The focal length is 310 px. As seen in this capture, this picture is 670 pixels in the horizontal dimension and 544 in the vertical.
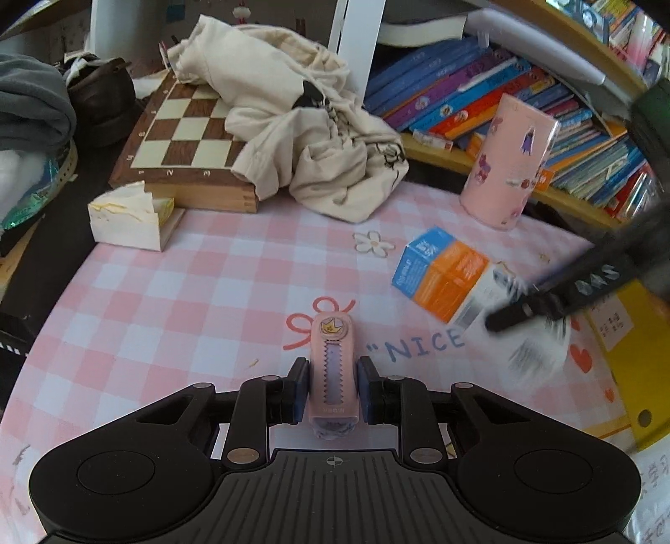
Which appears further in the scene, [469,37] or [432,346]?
[469,37]

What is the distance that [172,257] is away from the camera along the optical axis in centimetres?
22.5

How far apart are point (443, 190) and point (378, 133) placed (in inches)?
6.16

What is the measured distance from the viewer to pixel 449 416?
9.2 cm

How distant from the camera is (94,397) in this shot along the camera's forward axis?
0.449 feet

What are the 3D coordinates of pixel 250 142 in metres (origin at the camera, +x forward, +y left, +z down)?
(0.208, 0.064, -0.109)

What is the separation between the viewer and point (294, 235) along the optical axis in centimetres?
27.0

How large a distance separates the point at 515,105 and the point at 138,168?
390 mm

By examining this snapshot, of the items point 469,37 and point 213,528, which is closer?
point 213,528

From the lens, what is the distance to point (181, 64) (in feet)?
0.617

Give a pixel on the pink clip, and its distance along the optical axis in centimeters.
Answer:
(332, 372), 13.9 centimeters

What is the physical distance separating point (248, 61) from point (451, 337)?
277mm

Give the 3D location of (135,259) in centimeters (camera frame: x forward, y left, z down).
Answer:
(21.6, 16.3, -2.4)

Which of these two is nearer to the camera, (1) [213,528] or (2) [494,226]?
(1) [213,528]

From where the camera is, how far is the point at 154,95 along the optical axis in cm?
25.2

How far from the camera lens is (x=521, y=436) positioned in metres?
0.061

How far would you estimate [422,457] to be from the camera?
0.060 metres

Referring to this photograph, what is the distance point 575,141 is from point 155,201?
63.9cm

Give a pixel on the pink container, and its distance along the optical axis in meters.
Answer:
[508,161], 0.300 meters
